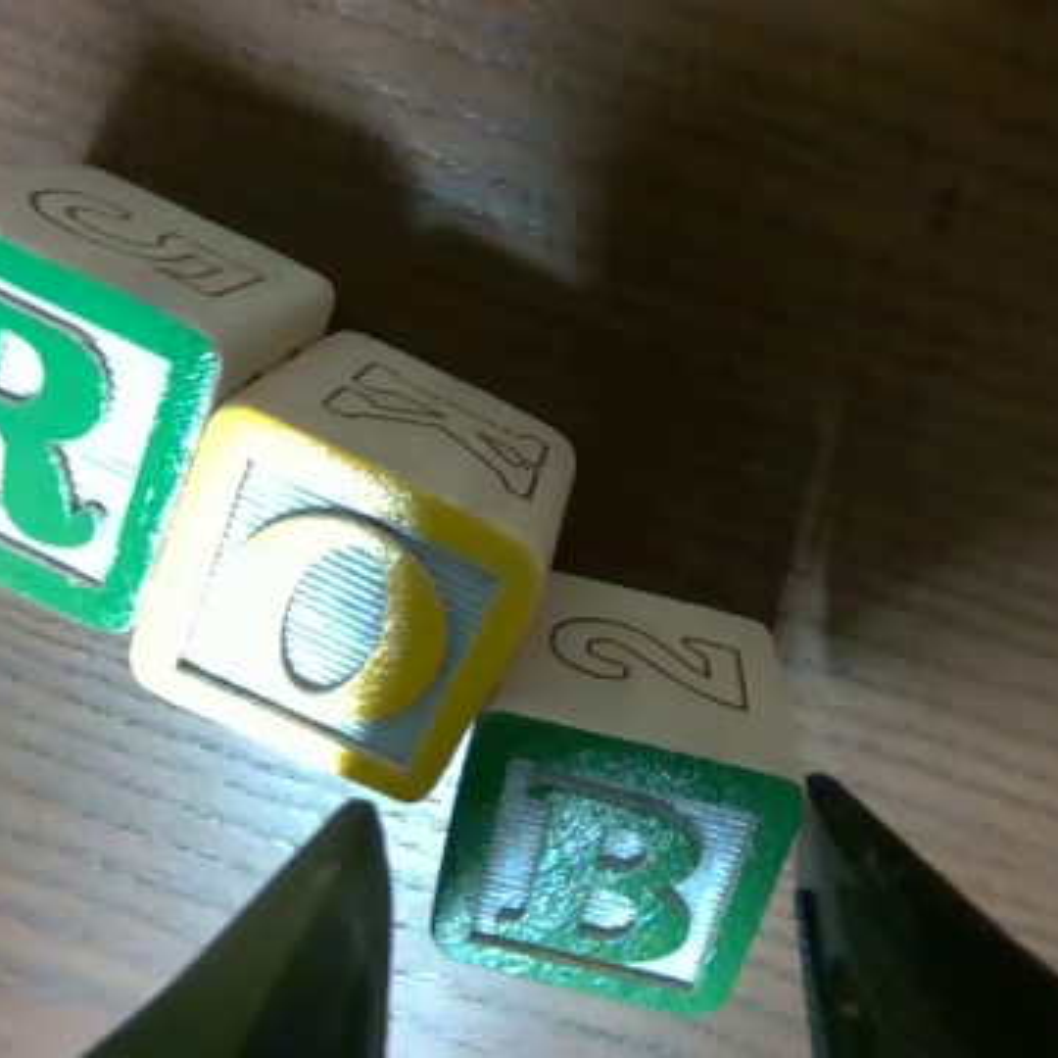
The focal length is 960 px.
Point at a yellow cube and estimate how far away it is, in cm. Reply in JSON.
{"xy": [351, 574], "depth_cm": 7.9}
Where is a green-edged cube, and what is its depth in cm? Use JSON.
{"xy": [57, 310], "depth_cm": 7.3}
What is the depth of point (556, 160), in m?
0.094
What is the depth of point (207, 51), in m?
0.093
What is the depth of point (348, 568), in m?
0.079
